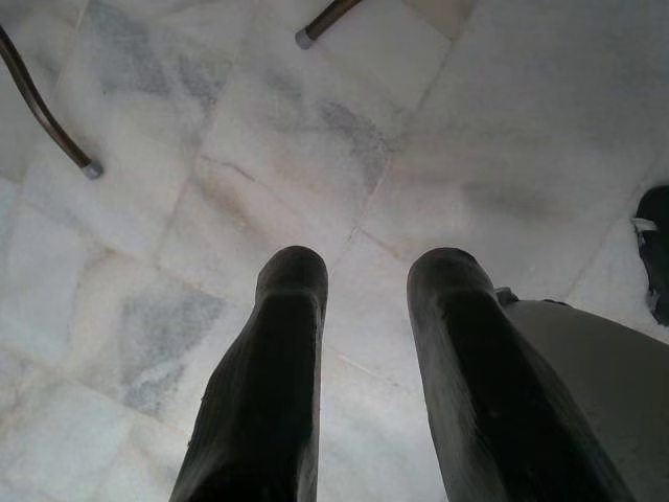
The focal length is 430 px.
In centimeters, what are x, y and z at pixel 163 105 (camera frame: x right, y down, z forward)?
(-26.5, -22.0, 64.1)

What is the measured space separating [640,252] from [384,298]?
35.1 cm

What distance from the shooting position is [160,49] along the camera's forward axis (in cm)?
64.1

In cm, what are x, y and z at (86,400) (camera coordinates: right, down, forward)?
(-42.2, 25.0, 70.6)

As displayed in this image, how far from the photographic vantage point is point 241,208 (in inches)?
25.01

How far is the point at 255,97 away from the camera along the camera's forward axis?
62.4 centimetres

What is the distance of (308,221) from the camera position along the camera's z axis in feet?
2.046

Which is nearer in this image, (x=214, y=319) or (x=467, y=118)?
(x=467, y=118)

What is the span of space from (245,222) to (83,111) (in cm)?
31.2

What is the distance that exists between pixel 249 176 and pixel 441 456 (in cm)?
59.3

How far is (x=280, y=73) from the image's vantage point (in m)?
0.620

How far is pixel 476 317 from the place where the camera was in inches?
2.74

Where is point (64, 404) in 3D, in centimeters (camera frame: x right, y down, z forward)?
(-46.3, 26.0, 71.3)

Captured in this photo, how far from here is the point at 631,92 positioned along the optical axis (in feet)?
1.837

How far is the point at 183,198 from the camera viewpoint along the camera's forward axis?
64.7 centimetres

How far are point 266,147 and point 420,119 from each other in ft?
0.740

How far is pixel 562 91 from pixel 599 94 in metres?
0.046

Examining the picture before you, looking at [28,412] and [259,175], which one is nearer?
[259,175]

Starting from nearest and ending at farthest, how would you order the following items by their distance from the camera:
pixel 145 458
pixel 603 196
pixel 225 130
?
pixel 603 196
pixel 225 130
pixel 145 458

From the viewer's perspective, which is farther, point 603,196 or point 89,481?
point 89,481

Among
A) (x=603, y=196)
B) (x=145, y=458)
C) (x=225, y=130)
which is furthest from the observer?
(x=145, y=458)

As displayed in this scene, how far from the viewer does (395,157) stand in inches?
23.63

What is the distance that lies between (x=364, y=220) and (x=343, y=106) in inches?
6.53
